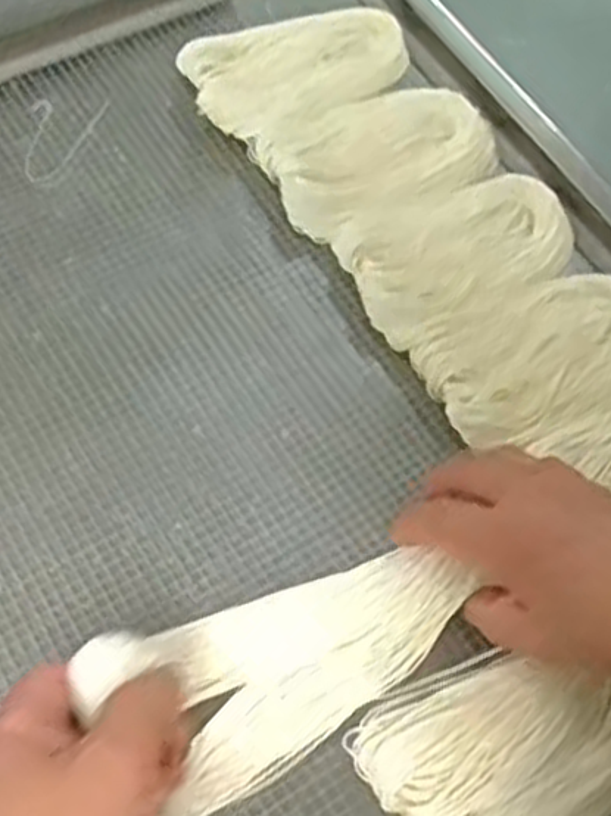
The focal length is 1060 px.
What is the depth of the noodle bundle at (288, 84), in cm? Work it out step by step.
Edges: (203, 115), (394, 17)
True span ≈ 13.7 cm
Span in pixels = √((394 − 203)² + (115 − 17)²) = 215 px
Distance from the camera = focal length × true span / span in pixels = 1060 × 13.7 / 215 = 67.5 cm
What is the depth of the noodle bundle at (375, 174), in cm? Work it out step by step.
Edges: (283, 207), (487, 122)
True span ≈ 13.5 cm
Span in pixels = √((487 − 283)² + (207 − 122)²) = 221 px
Distance from the camera = focal length × true span / span in pixels = 1060 × 13.5 / 221 = 64.8 cm
